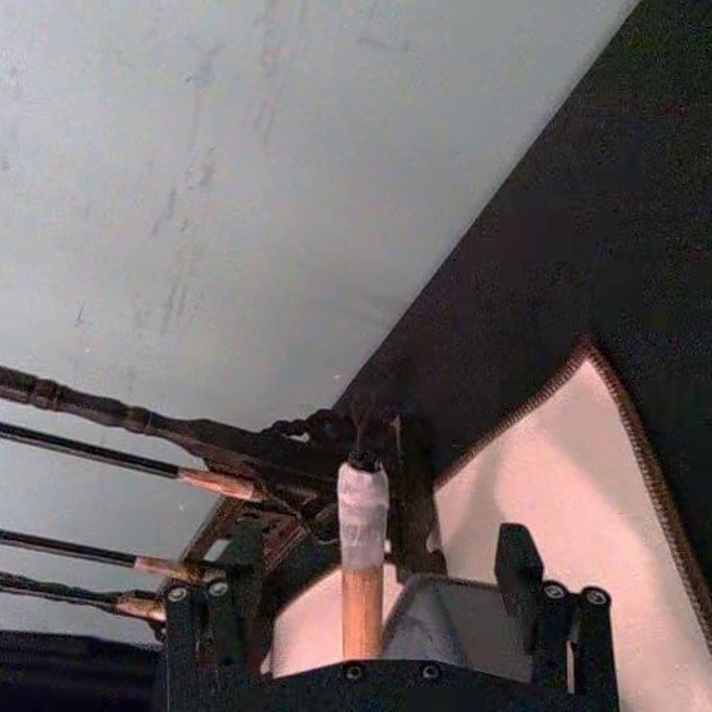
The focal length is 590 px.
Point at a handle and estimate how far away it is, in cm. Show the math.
Location: (359, 588)
Edge pixels: (341, 559), (383, 559)
Size in pixels = 383 - 341 = 42 px
True size ≈ 1.2 cm
Depth = focal length * true size / size in pixels = 590 * 1.2 / 42 = 16.9 cm
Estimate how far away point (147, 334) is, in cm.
46.1
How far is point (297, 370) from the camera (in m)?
0.498
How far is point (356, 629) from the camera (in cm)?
18.0
